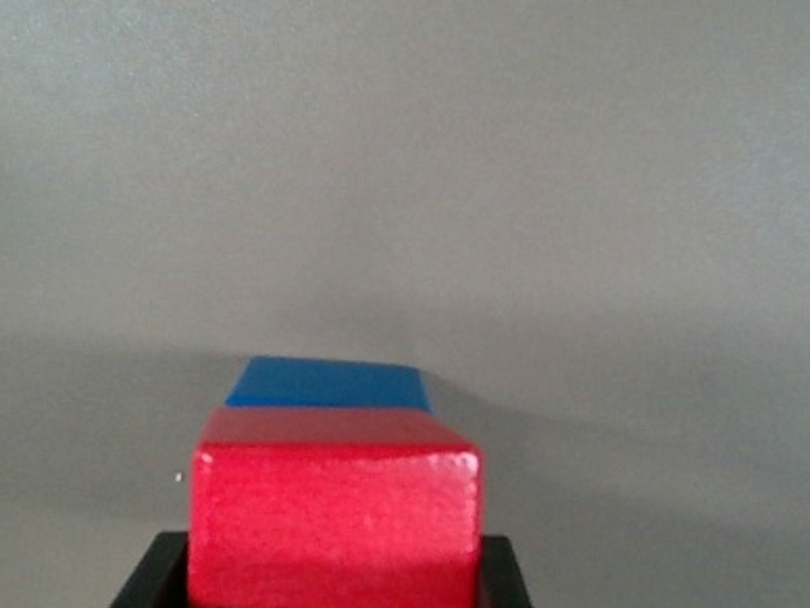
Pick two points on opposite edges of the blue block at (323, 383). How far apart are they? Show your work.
True span ≈ 5.0 cm
Opposite edges: (236, 381), (426, 387)
Apparent span = √((426 - 236)² + (387 - 381)²) = 190 px
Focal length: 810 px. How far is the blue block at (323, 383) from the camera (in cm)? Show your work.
Depth = focal length × true span / apparent span = 810 × 5.0 / 190 = 21.3 cm
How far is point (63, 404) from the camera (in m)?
0.23
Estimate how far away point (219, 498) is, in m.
0.14
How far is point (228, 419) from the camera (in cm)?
16.3
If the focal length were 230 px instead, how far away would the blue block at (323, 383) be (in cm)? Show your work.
Depth = focal length × true span / apparent span = 230 × 5.0 / 190 = 6.1 cm
